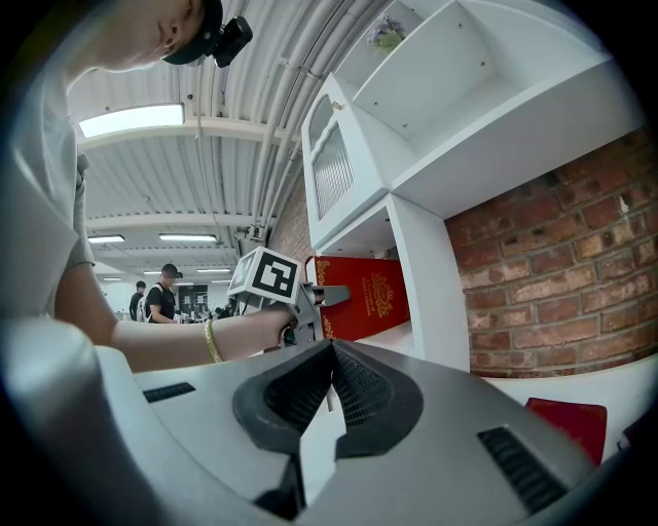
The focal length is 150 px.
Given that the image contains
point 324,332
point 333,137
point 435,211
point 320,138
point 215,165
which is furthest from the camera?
point 215,165

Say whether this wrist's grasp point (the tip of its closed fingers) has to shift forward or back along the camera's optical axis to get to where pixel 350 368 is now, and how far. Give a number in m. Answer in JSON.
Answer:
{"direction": "back", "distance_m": 0.023}

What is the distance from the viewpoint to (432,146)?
35.0cm

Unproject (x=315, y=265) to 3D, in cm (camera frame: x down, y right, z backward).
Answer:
(0.6, -2.8, -27.7)

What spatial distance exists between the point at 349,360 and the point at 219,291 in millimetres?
4962

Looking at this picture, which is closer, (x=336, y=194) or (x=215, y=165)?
(x=336, y=194)

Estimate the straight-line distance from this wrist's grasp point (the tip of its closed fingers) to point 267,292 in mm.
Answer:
97

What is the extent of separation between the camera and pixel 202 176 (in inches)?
66.02

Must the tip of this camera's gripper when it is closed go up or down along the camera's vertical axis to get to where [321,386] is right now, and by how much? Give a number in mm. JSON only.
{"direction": "down", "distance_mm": 33}

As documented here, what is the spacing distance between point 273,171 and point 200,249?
3537mm

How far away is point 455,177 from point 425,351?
275mm

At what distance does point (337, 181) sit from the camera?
354 millimetres

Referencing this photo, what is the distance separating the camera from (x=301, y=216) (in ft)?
5.008

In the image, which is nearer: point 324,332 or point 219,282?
point 324,332

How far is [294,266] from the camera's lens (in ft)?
0.689

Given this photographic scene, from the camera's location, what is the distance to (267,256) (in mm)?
192

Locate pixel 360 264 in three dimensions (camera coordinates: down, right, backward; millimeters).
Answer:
(5, 63, -328)

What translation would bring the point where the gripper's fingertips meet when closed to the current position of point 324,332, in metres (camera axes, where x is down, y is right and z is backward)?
(0.063, -0.004, -0.136)

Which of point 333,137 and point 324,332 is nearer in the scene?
point 324,332

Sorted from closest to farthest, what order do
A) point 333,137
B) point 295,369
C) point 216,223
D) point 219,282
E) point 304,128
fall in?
point 295,369, point 333,137, point 304,128, point 216,223, point 219,282

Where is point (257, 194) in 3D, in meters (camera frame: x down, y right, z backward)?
(-0.900, -0.976, -1.859)

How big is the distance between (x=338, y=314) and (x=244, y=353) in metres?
0.162

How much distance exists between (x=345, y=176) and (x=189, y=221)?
3.404 metres

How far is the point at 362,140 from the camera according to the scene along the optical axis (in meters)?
0.258

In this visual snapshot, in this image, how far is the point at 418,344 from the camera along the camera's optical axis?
0.183 metres

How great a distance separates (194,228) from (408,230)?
415.6cm

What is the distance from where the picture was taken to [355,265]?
12.59 inches
